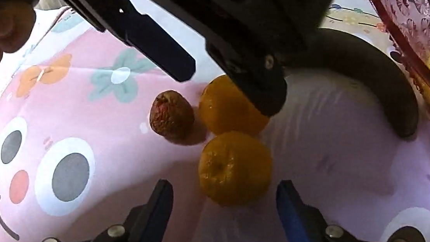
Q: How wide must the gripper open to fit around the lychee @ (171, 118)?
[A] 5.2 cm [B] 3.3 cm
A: B
